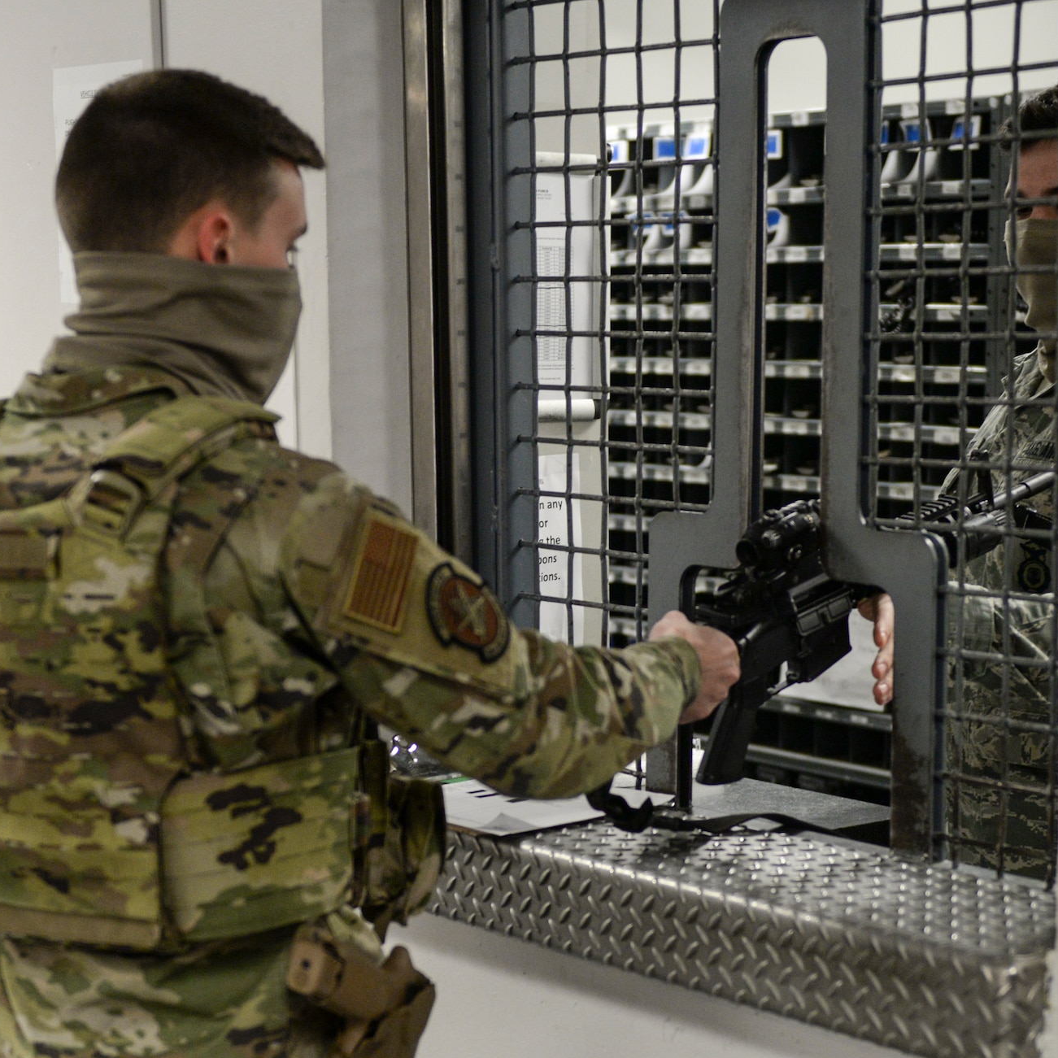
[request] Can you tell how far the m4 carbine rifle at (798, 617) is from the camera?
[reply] approx. 2329mm
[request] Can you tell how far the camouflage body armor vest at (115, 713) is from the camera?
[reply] approx. 1993mm
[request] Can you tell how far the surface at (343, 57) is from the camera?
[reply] approx. 2637mm
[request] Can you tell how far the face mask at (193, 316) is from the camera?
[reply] approx. 2066mm
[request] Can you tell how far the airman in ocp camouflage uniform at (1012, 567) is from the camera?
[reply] approx. 2956mm
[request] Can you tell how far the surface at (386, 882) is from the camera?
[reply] approx. 2204mm
